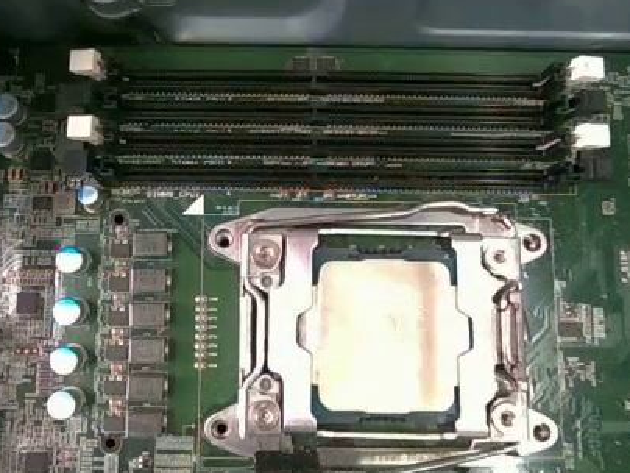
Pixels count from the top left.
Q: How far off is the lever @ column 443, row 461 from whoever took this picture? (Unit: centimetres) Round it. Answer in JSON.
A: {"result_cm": 18}
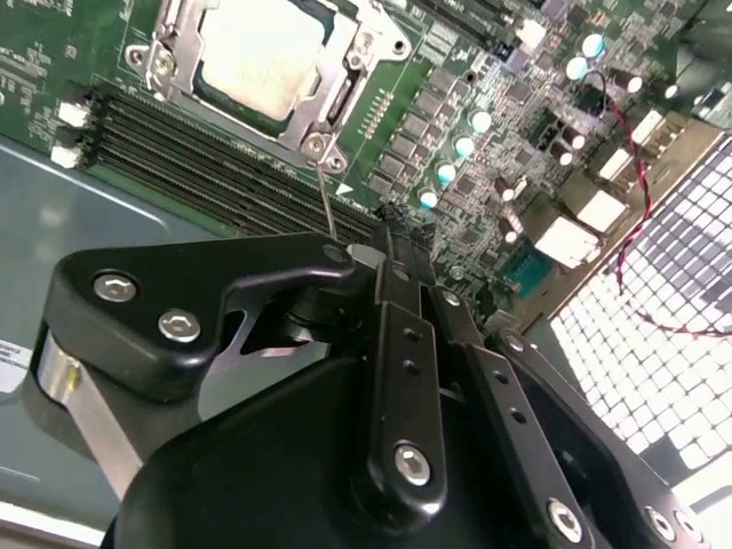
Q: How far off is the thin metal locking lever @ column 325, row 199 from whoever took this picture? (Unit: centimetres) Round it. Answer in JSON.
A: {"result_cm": 21}
